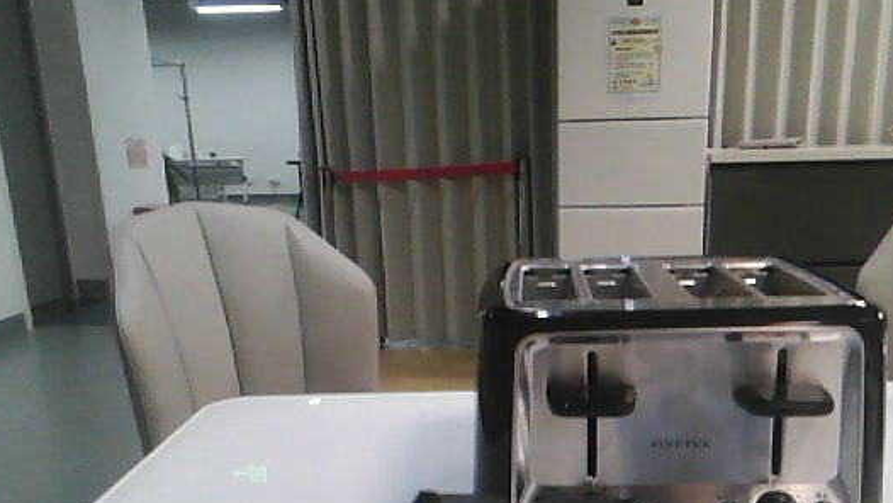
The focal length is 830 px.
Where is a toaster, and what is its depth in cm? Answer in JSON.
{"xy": [703, 391], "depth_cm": 51.0}
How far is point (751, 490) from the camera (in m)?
0.52
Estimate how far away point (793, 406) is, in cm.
48.8
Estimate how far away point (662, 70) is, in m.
3.20
